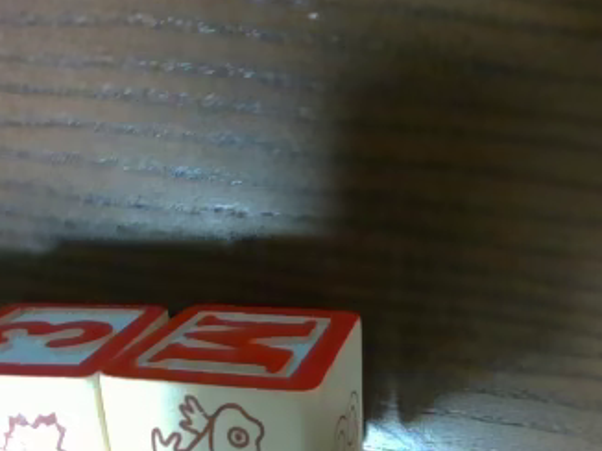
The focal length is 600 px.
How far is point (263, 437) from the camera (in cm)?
7.8
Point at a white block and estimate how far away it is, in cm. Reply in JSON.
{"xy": [233, 390], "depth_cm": 7.6}
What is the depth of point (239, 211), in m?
0.10
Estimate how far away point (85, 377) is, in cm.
7.8
